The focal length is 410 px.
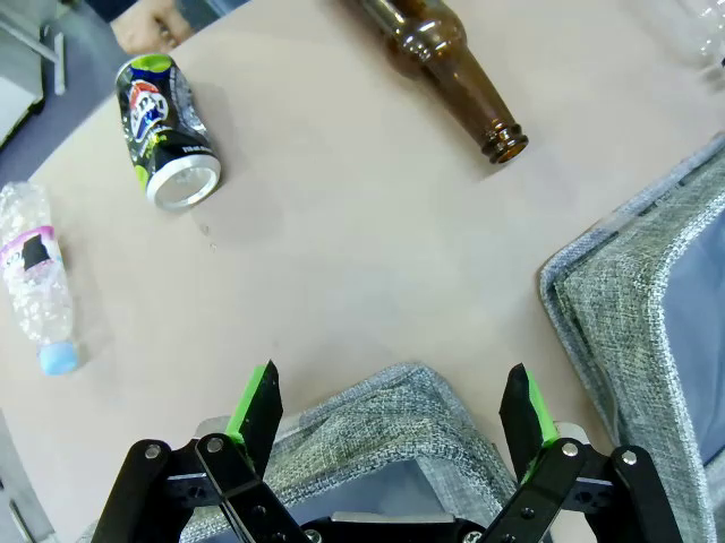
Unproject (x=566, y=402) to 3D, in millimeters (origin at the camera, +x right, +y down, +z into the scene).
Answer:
(125, 76, 222)

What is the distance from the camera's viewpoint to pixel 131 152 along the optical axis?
0.772 feet

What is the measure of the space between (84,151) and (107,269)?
119 mm

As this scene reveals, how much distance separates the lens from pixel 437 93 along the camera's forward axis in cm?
22.5

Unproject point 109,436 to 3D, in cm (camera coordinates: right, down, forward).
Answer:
(-20.0, 12.5, 26.5)

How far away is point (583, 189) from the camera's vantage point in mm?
231

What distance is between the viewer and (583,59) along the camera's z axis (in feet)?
0.776

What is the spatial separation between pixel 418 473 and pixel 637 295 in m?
0.162

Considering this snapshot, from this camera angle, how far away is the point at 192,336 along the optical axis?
0.260 m

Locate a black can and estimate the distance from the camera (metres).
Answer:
(164, 131), 0.224 metres

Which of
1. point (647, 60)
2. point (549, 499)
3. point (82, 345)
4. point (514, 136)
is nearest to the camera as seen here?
point (549, 499)

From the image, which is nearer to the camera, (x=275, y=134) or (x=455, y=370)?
(x=455, y=370)

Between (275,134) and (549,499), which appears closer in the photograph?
(549,499)

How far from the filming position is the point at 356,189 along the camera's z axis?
252mm

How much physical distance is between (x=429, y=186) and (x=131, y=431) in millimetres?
276

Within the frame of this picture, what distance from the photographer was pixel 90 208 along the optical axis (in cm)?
28.6

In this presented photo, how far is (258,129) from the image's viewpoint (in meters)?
0.267

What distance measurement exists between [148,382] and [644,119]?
1.316ft
